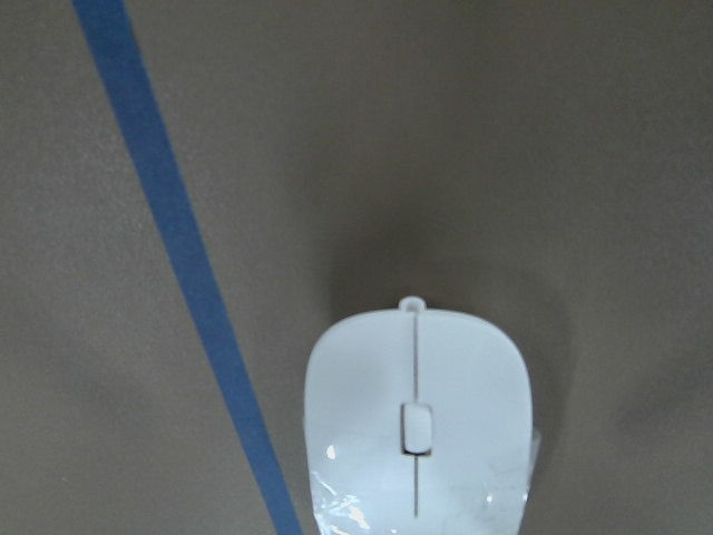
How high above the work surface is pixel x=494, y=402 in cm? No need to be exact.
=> 2 cm
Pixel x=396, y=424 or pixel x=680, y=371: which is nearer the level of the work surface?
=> pixel x=680, y=371
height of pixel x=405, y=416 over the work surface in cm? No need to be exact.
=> 2 cm
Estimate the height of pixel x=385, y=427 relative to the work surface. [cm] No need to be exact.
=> 2 cm
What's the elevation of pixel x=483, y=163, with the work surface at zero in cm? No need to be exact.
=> 0 cm
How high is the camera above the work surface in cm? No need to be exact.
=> 11 cm
